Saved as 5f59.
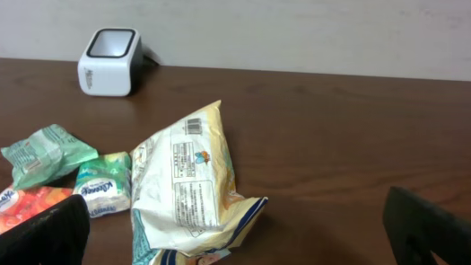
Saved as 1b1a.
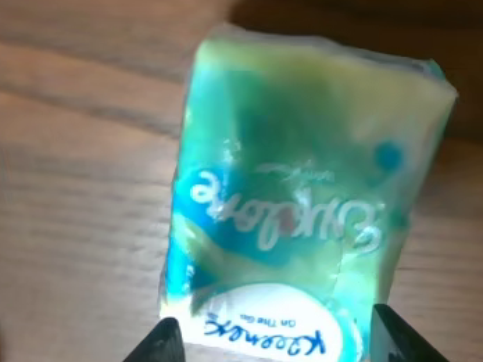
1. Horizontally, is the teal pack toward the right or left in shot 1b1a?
Right
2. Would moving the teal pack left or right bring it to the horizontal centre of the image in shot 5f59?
Right
